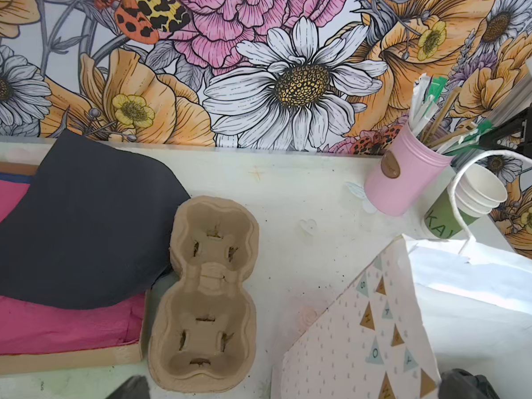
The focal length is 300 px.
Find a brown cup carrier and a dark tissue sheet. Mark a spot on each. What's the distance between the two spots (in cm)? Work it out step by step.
Brown cup carrier: at (205, 325), depth ≈ 35.1 cm
Dark tissue sheet: at (74, 251), depth ≈ 32.8 cm
Offset in the image plane ≈ 15.9 cm
Depth offset = 35.1 − 32.8 = 2.3 cm
Distance = √(offset in the image plane² + depth offset²) = √(15.9² + 2.3²) = 16.1 cm
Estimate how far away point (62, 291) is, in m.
0.302
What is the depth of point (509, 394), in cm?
29.8
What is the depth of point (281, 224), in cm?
50.9
